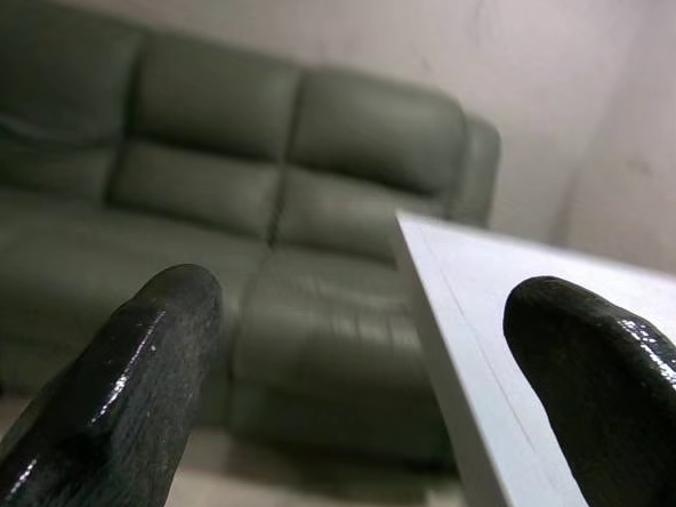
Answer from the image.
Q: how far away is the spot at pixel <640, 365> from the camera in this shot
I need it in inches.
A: 2.6 inches.
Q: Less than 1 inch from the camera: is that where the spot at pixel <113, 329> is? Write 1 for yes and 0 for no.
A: 0
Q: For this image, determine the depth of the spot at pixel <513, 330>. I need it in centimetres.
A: 9.9 centimetres.
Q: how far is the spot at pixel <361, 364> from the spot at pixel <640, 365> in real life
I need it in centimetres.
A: 89.6 centimetres.
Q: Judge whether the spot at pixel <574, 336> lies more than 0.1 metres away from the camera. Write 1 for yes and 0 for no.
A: 0
